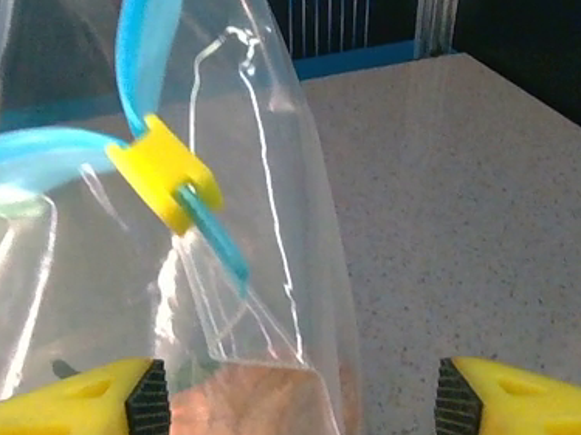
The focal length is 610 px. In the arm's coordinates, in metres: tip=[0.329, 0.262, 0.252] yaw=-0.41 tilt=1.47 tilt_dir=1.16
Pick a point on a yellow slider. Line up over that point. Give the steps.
Yellow slider: at (166, 186)
Going straight down, the gripper lands: below the picture
Error right in the picture ≈ -0.019 m
Error up in the picture ≈ 0.005 m
Picture right, in the arm's axes = (cos(yaw), sin(yaw)) = (cos(-0.41), sin(-0.41)) = (0.917, -0.399)
Picture up, in the arm's axes = (-sin(yaw), cos(yaw)) = (0.399, 0.917)
Move = error right × picture right + error up × picture up = -0.019 × (0.917, -0.399) + 0.005 × (0.399, 0.917) = (-0.015, 0.012) m
Target = tip + move = (0.329, 0.262) + (-0.015, 0.012) = (0.314, 0.274) m
Distance to move = √((-0.015)² + 0.012²) = 0.019 m
Lined up already (within 0.02 m)? 0.019 < 0.02, so yes
